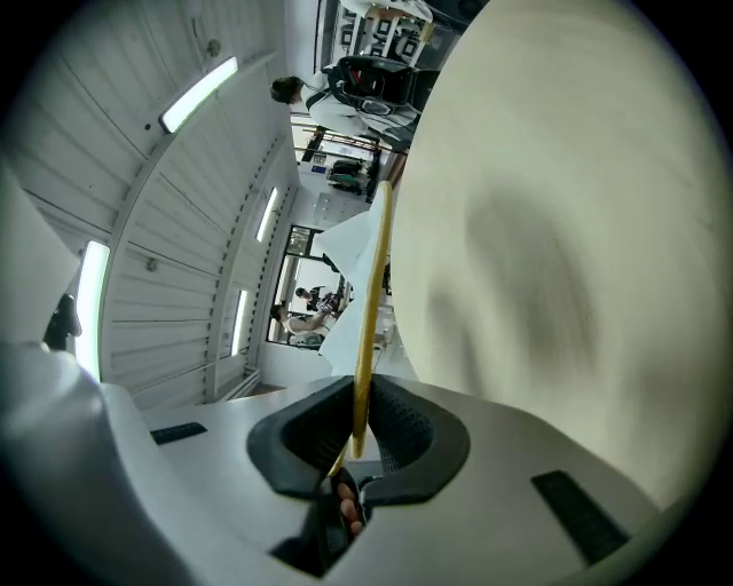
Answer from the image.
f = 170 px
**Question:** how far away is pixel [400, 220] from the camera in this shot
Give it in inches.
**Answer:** It's roughly 24.9 inches from the lens.

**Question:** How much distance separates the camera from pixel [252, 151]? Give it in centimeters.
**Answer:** That's 244.8 centimeters.

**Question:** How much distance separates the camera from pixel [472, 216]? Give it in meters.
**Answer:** 0.250 meters from the camera.

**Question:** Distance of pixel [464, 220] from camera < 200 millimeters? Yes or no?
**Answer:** No.

